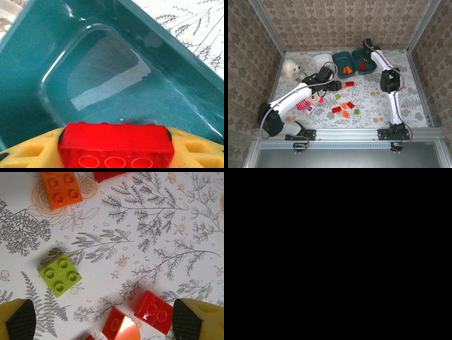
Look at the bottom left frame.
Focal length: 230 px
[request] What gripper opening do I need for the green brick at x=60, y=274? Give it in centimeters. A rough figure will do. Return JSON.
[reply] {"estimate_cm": 3}
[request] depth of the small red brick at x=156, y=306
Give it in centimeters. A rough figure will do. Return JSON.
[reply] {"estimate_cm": 25}
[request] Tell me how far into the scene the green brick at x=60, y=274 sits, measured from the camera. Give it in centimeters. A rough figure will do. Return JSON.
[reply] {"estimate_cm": 22}
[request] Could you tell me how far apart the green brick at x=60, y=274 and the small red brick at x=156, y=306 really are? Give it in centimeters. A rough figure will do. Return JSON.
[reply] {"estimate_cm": 12}
